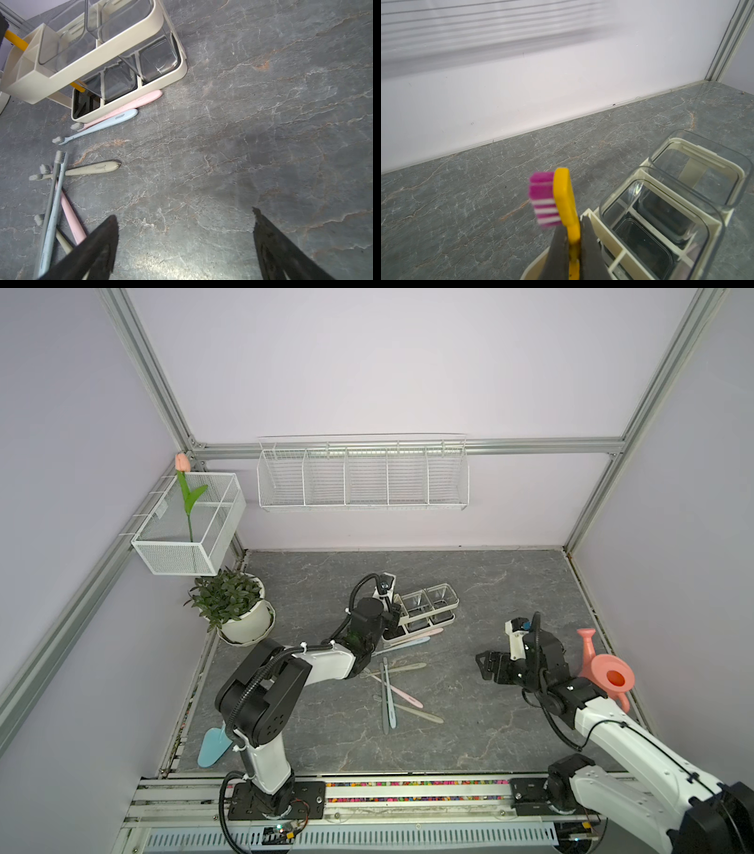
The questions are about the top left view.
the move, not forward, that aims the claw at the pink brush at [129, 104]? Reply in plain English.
I'd say 95 mm to the left and 15 mm up.
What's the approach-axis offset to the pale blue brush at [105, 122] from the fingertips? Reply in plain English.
Looks like 190 mm.
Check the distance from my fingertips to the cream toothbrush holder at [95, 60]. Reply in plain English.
Around 199 mm, I'd say.
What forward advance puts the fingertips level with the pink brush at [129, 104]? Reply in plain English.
About 197 mm along the axis.
